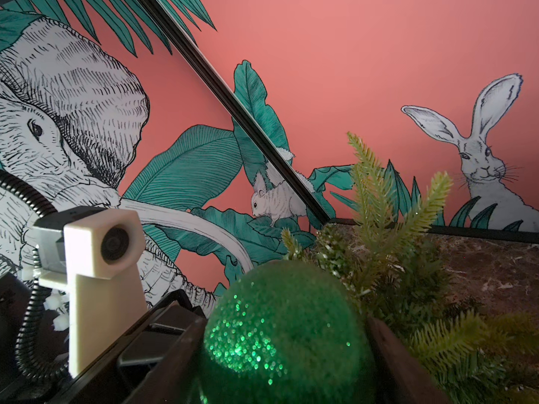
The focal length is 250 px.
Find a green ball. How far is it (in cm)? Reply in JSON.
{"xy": [285, 347], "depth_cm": 6.6}
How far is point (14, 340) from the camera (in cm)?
15.4
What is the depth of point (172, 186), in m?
0.676
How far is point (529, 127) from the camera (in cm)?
35.0
